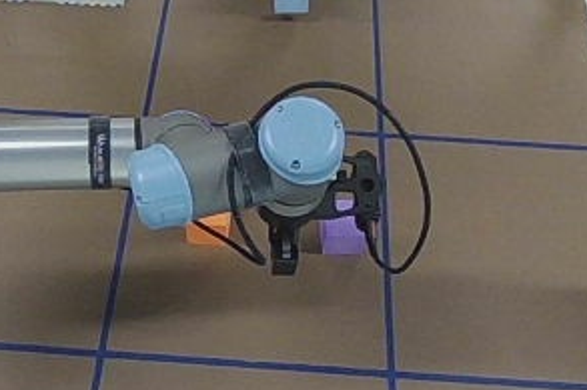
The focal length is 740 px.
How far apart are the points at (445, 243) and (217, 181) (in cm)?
58.8
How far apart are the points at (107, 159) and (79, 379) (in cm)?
39.9
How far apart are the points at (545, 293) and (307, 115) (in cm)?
62.1
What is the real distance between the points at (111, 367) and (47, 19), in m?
0.69
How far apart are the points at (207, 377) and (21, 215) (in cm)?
38.8
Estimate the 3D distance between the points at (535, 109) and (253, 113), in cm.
48.3
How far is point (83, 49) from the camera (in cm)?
134.0
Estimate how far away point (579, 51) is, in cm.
134.2
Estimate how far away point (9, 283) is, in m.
1.08
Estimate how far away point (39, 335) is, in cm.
103.4
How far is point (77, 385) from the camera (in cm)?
99.7
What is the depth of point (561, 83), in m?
1.30
